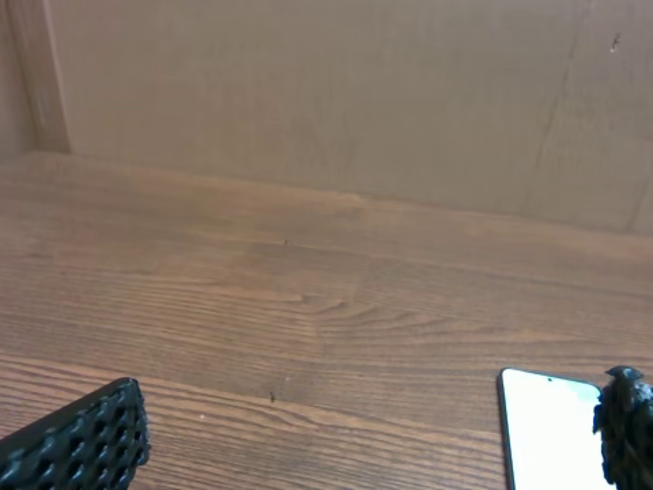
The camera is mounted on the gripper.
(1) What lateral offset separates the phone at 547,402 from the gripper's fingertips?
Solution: 5.4 in right or so.
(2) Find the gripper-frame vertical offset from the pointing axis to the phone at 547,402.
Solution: Move the gripper 6.7 in down.
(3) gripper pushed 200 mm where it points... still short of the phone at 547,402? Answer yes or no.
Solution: no
